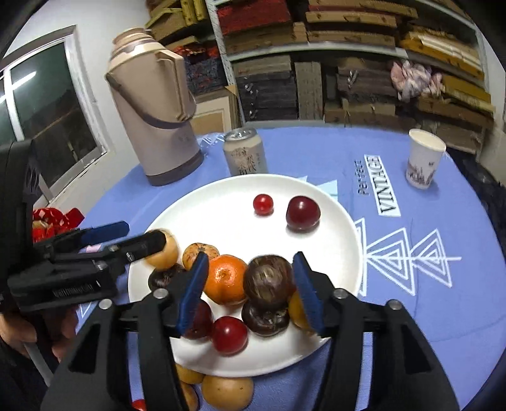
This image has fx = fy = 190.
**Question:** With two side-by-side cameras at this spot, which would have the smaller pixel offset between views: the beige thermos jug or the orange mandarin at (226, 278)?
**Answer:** The beige thermos jug

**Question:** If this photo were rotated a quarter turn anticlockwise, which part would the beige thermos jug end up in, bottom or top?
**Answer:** Bottom

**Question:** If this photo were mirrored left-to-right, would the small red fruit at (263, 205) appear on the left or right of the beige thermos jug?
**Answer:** Left

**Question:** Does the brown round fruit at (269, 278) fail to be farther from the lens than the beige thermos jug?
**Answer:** Yes

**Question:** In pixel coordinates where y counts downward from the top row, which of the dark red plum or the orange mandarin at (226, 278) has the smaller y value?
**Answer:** The dark red plum

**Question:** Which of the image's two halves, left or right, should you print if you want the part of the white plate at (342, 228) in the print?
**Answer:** Right

